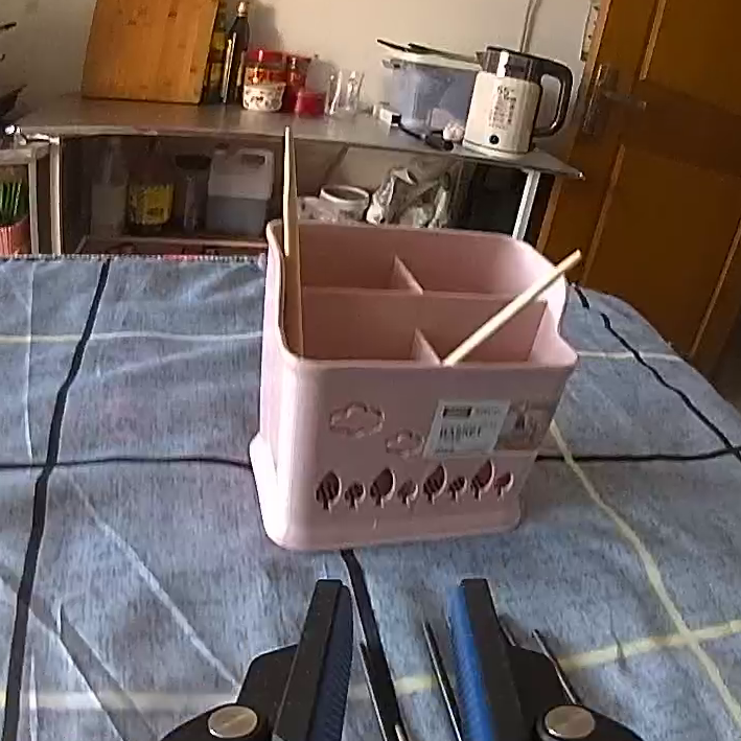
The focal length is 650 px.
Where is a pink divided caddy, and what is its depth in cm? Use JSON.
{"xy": [376, 443], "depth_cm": 30.0}
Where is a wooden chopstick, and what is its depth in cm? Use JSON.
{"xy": [487, 330], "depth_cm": 27.8}
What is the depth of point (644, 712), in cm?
27.1
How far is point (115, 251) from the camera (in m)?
1.453
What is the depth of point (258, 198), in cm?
147.9
